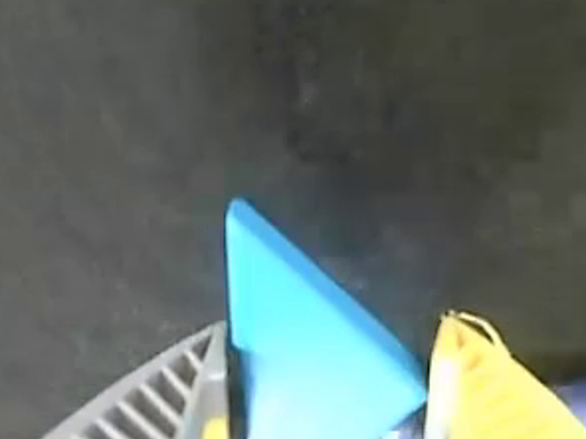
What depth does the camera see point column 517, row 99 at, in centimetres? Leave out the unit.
13.6

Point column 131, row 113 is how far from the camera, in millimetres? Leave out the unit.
140

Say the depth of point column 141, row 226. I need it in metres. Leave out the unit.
0.148

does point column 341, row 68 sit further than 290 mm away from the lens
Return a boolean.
false

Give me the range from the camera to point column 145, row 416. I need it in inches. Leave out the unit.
4.3

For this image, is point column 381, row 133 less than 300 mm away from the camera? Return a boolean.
true

